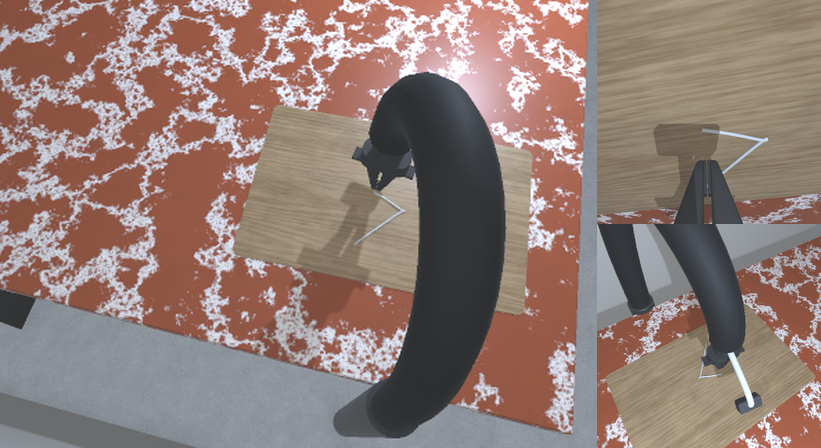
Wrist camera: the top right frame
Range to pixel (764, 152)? 0.185 metres
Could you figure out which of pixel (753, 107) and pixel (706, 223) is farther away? Pixel (706, 223)
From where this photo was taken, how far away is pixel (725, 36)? 0.105 metres
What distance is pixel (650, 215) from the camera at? 0.299 metres
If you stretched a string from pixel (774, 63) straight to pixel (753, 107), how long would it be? 0.041 metres
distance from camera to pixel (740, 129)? 0.160 metres
